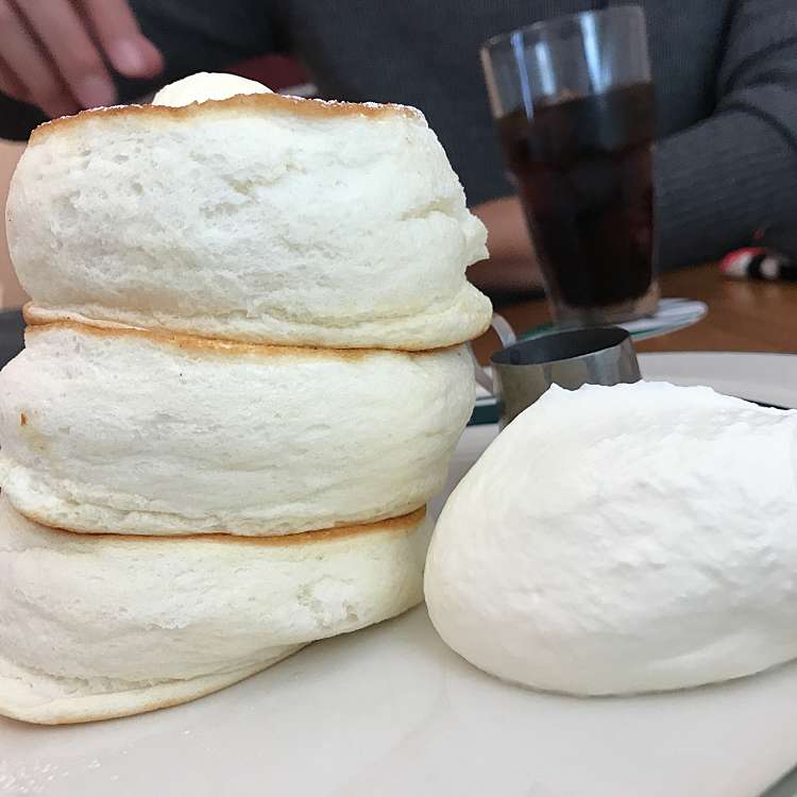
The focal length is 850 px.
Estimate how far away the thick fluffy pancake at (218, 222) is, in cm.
16.6
